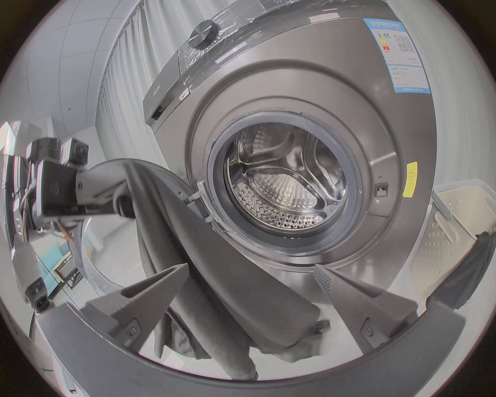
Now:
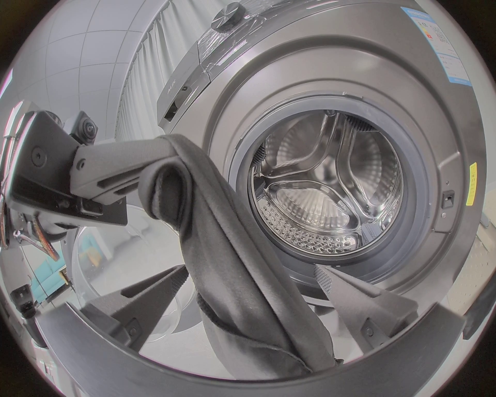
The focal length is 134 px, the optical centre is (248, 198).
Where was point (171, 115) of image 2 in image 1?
[157, 114]
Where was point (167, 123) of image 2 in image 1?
[154, 121]
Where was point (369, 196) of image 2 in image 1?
[334, 181]
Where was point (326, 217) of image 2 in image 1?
[294, 199]
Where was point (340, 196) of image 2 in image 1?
[308, 181]
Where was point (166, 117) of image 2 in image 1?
[153, 117]
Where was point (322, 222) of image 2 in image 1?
[290, 203]
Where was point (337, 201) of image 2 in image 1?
[306, 186]
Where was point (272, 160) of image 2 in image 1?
[250, 148]
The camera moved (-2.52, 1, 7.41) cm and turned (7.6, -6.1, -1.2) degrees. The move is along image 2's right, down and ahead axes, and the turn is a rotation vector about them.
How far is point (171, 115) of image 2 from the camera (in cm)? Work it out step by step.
Same point in image 1: (157, 114)
Lens distortion: too large to triangulate
Depth by eye: about 26.1 cm
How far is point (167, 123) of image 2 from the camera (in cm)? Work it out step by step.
Same point in image 1: (154, 121)
Lens distortion: too large to triangulate
Depth by eye: about 28.1 cm
